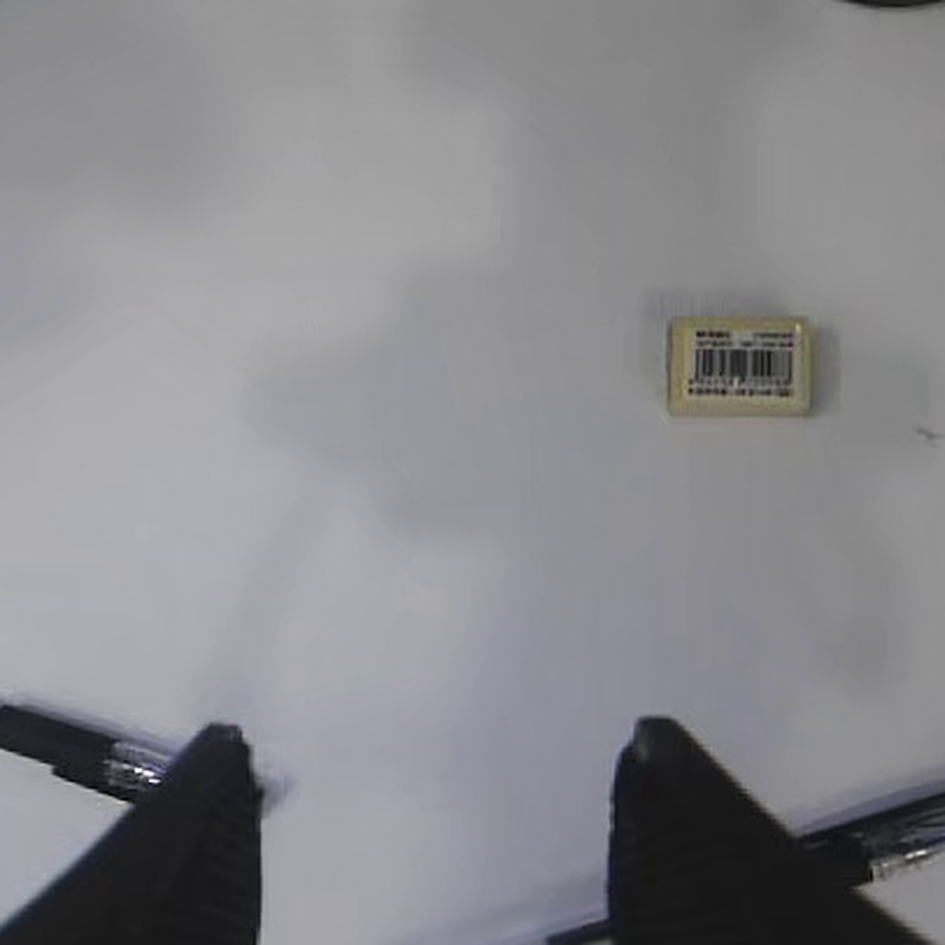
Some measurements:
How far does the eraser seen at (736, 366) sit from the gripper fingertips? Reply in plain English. My estimate: 17.7 centimetres.
